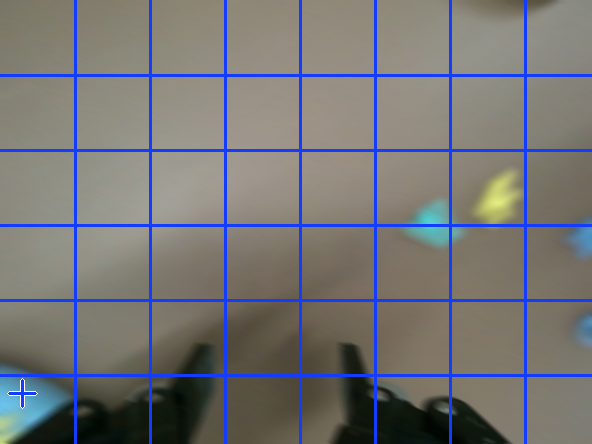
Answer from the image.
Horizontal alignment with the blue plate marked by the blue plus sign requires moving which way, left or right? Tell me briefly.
Looks like left.
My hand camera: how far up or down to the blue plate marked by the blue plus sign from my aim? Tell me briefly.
A correction of 2.5 centimeters down.
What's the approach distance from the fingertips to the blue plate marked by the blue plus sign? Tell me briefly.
I'd say 1.6 centimeters.
